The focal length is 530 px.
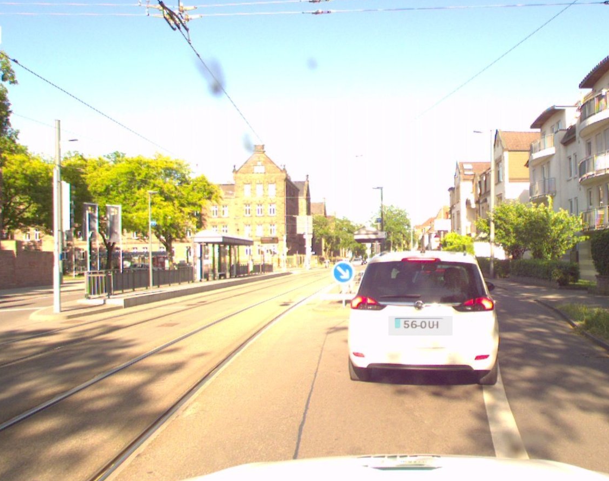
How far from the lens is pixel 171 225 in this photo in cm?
5606

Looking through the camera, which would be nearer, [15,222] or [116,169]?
[116,169]

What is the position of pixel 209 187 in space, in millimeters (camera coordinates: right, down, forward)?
(-9620, -5610, 60294)

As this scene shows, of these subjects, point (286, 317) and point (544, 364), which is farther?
point (286, 317)

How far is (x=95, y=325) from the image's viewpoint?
1417 centimetres

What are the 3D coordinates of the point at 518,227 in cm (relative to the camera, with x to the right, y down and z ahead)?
(1229, -73, 2831)

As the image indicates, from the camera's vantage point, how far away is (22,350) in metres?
10.4

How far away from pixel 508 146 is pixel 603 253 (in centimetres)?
3339

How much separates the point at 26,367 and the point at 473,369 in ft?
22.0

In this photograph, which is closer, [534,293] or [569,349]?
[569,349]

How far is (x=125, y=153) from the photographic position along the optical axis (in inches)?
2485

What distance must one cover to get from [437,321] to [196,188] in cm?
5593

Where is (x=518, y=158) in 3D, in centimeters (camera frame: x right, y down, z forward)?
(2043, -767, 4715)

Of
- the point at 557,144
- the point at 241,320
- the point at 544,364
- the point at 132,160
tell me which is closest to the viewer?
the point at 544,364

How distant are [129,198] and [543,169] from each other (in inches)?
1703

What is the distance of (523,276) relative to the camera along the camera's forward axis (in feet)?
87.6

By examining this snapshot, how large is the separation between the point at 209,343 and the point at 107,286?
1258 centimetres

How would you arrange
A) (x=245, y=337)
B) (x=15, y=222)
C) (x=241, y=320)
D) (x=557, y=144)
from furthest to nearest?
(x=15, y=222) > (x=557, y=144) > (x=241, y=320) > (x=245, y=337)

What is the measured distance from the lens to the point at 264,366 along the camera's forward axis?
770 cm

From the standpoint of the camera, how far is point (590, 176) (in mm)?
25568

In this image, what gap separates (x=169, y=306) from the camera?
63.6ft

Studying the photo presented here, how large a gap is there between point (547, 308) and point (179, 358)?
11143 mm

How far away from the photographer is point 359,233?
103 ft
